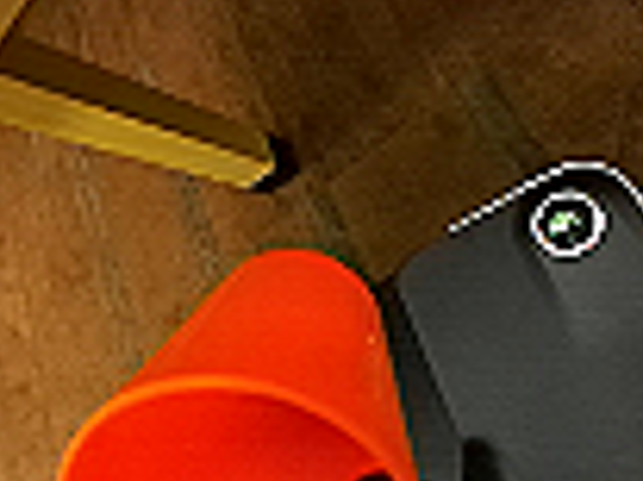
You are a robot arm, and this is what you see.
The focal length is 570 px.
1. which is deeper point (627, 327) or point (358, 471)
point (627, 327)
2. What distance is point (327, 427) from the camera at?
7.4 in
3. how far away is point (490, 409) from the camera in this shot
19.4 in
4. When you look at this photo, can you tell me which of the two, point (159, 78) or point (421, 334), is positioned farther away from the camera that took it?
point (159, 78)
